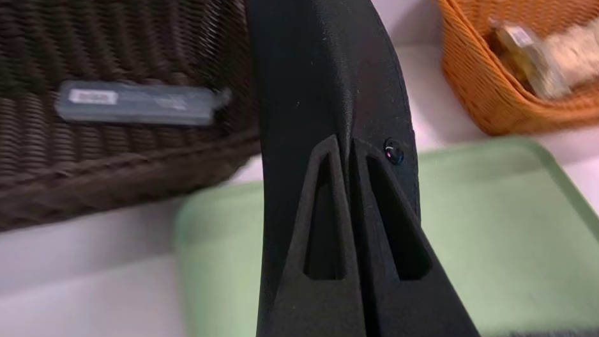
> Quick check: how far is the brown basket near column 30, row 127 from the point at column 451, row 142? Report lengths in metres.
Close to 0.397 m.
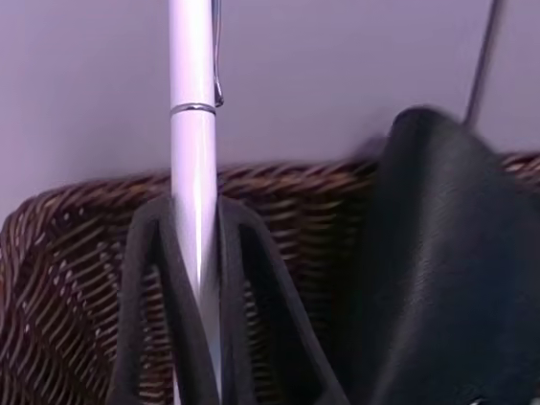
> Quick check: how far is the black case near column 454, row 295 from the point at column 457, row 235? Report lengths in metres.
Close to 0.019 m.
